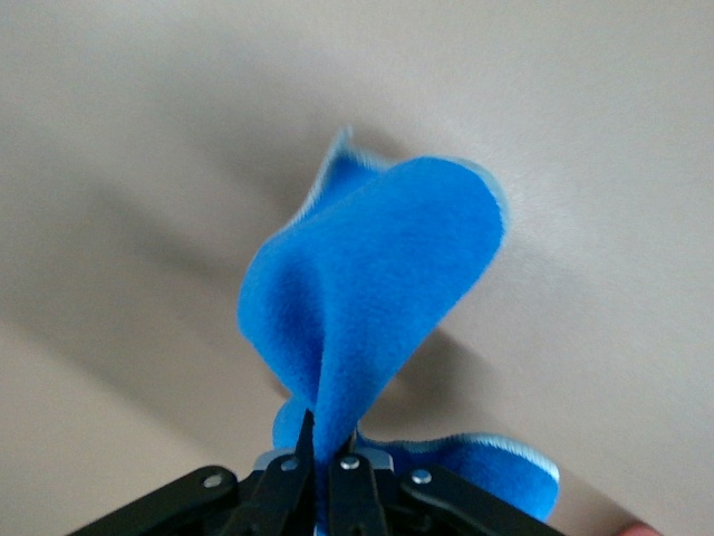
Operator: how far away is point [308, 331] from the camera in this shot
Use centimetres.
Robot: 14.2 centimetres
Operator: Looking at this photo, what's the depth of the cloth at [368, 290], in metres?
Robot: 0.138 metres
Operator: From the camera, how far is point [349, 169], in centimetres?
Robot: 24.6 centimetres
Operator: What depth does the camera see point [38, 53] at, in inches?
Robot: 10.0 inches
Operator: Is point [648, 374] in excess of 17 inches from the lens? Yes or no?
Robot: no
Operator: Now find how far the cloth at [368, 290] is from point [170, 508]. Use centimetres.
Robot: 7.8 centimetres
